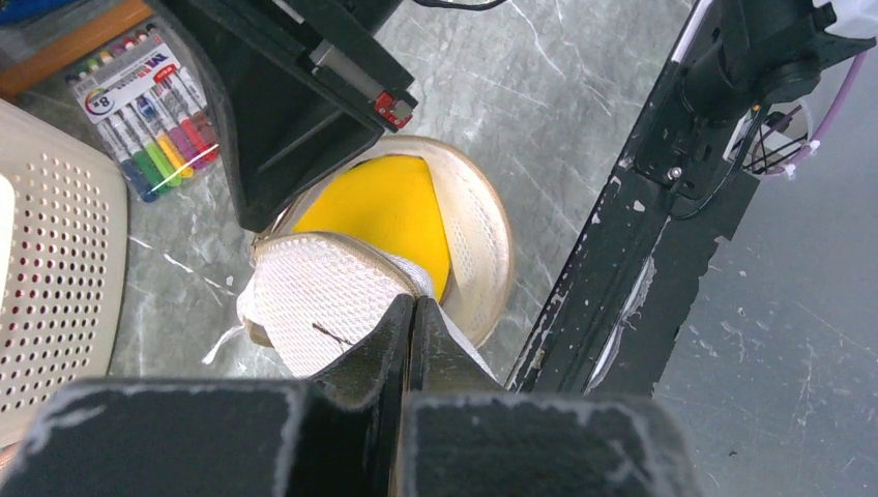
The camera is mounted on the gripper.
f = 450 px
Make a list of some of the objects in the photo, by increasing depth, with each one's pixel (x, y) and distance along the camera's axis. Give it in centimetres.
white plastic basket: [63, 207]; 31.6 cm
yellow object: [166, 144]; 38.9 cm
marker pen set: [147, 110]; 39.3 cm

